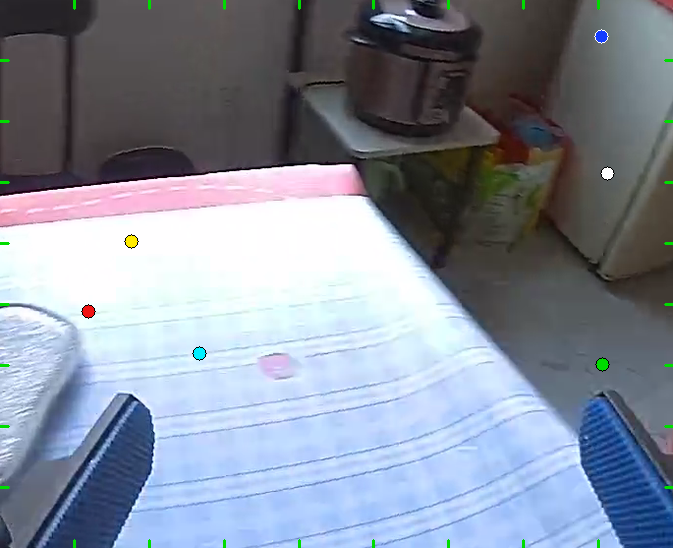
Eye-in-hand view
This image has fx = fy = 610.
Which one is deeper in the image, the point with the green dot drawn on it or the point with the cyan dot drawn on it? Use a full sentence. As for the point with the cyan dot drawn on it and the point with the green dot drawn on it, the farther away is the point with the green dot drawn on it.
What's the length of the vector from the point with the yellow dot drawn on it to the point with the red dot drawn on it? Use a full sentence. Between the point with the yellow dot drawn on it and the point with the red dot drawn on it, the distance is 8.5cm.
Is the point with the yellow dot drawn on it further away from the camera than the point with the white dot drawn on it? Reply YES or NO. NO
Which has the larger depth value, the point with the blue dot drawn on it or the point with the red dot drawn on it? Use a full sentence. Out of the point with the blue dot drawn on it and the point with the red dot drawn on it, the one further from the camera is the point with the blue dot drawn on it.
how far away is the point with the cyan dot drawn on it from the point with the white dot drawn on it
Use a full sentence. The direct distance between the point with the white dot drawn on it and the point with the cyan dot drawn on it works out to 144.8cm.
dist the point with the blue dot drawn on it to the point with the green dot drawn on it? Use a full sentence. The actual distance between the point with the blue dot drawn on it and the point with the green dot drawn on it is close to 87.9cm.
